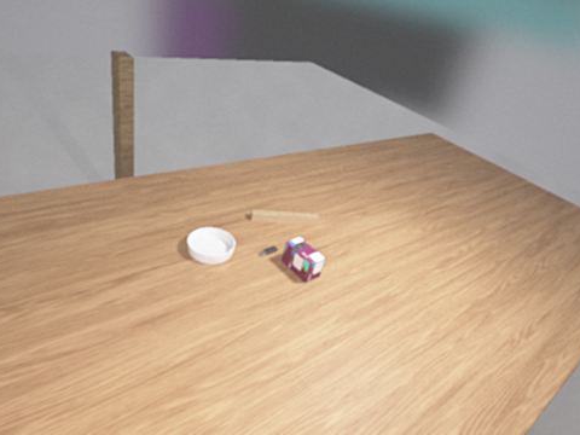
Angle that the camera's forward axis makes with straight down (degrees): 58
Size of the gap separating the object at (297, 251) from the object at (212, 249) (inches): 4.2
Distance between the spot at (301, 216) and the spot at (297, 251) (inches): 7.8
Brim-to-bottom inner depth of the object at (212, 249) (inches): 0.8
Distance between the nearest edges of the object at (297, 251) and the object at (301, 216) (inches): 5.1
